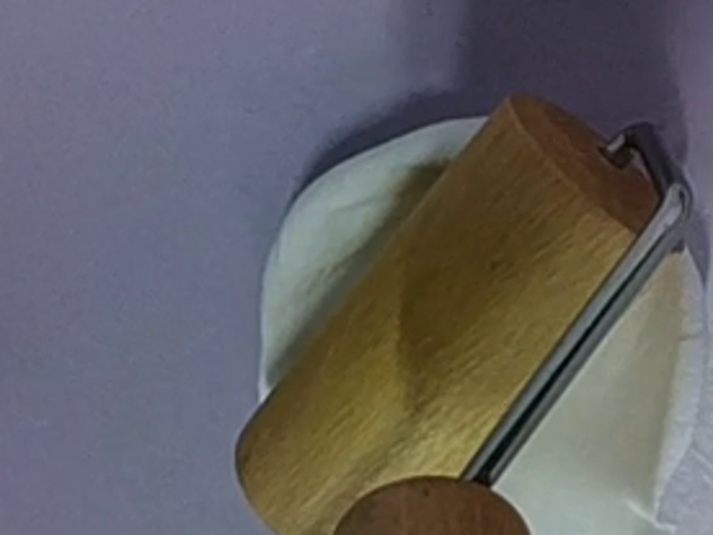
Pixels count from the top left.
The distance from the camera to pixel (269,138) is 17.1 cm.
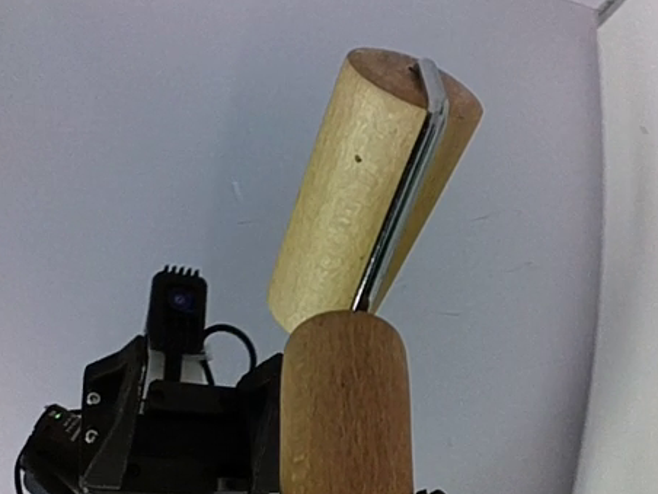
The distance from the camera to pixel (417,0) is 62.6 cm.
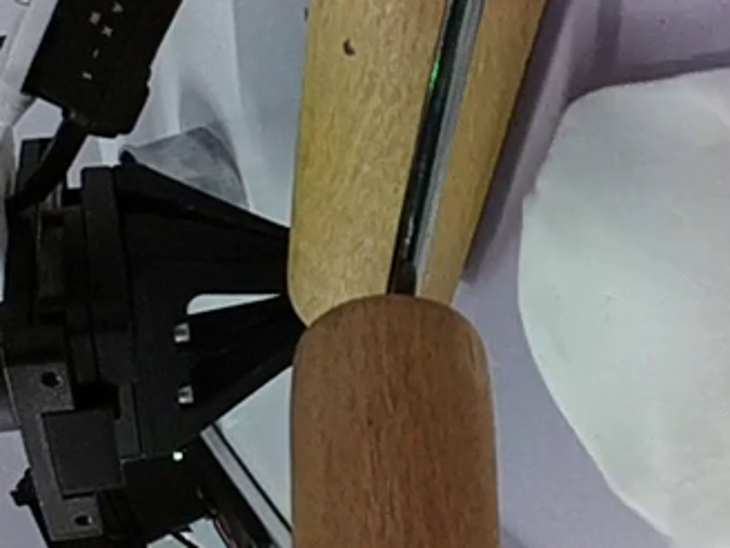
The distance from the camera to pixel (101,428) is 18.3 cm.
